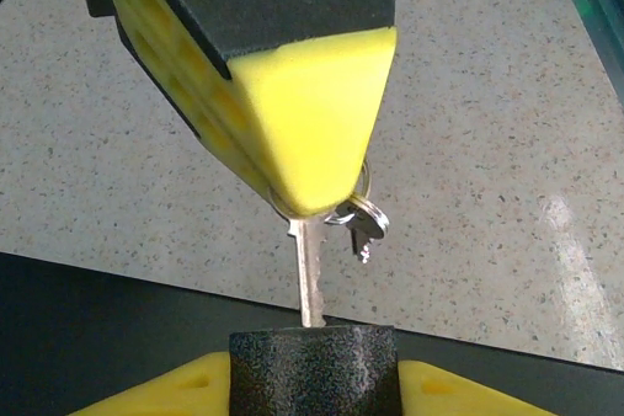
(1) How far is the padlock at pixel column 310, row 405 from the end effector fingertips?
Solution: 0.011 meters
(2) How distant is the key at pixel column 308, row 270 from the gripper fingertips?
Solution: 0.024 meters
